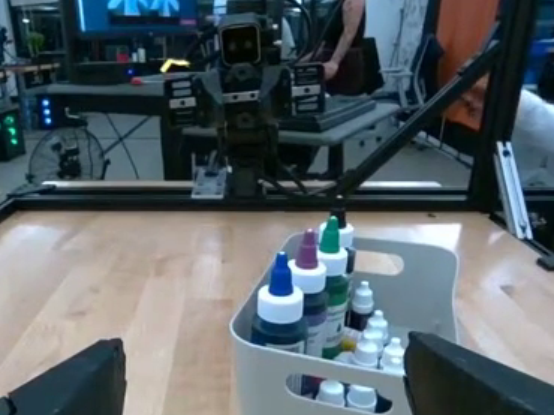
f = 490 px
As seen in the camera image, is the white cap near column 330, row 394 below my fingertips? yes
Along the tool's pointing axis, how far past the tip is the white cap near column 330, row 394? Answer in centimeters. 14.6 centimetres
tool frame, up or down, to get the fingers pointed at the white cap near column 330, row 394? down
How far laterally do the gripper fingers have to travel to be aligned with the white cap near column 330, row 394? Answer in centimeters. 5.6 centimetres to the right
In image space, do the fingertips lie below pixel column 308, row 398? no
